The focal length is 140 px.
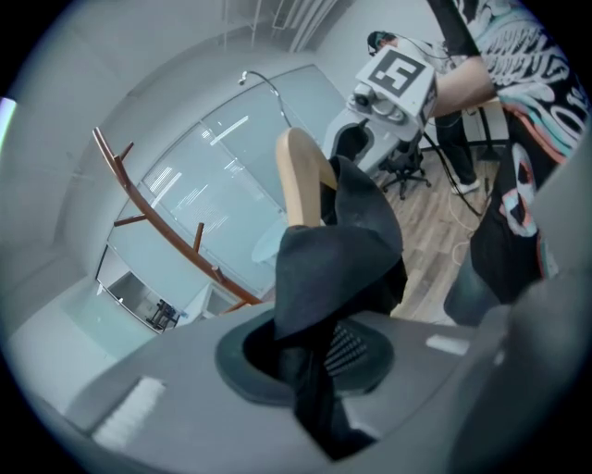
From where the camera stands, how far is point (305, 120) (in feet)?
5.878

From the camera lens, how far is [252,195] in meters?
1.775

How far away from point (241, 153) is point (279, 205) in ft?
2.887

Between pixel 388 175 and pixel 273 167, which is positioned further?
pixel 388 175

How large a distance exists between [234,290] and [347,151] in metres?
0.454

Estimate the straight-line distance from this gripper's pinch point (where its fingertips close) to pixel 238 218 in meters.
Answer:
1.852

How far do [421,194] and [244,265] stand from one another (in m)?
2.516

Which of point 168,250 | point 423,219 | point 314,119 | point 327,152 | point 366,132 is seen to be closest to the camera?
point 366,132

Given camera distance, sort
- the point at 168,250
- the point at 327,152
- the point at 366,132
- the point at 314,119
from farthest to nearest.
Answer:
the point at 314,119 > the point at 168,250 > the point at 327,152 > the point at 366,132

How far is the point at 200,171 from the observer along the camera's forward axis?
147.4 centimetres

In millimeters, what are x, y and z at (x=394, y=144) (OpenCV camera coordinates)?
(119, -109, 135)

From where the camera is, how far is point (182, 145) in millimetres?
1304

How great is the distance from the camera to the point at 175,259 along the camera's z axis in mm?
1533

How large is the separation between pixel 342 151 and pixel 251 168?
181.9cm

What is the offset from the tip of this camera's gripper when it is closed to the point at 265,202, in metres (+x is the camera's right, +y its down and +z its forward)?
(-0.456, -0.478, 1.742)

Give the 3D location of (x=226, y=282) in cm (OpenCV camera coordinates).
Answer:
(-21.5, 14.8, 37.9)

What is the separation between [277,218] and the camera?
1947 mm

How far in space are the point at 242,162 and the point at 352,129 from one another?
185.9 cm

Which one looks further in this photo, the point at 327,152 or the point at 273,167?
the point at 273,167

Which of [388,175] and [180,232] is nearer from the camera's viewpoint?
[180,232]

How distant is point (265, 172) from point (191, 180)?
0.960 meters

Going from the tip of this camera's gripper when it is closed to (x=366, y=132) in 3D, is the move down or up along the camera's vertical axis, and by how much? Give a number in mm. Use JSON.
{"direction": "up", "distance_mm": 188}

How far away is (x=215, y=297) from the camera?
1.787 metres

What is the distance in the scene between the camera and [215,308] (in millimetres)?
1822

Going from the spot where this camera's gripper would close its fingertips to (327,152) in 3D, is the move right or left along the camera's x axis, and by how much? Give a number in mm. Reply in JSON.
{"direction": "right", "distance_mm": 36}

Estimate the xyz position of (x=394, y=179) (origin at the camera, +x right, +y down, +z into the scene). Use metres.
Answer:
(1.448, -0.814, 1.778)

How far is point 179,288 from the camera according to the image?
1.607 m
